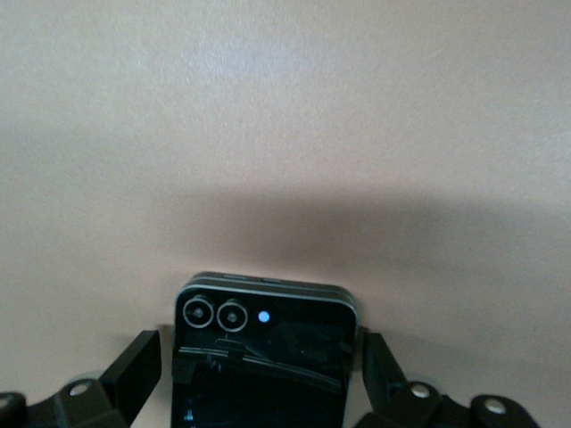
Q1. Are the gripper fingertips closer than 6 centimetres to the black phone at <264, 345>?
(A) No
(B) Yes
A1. B

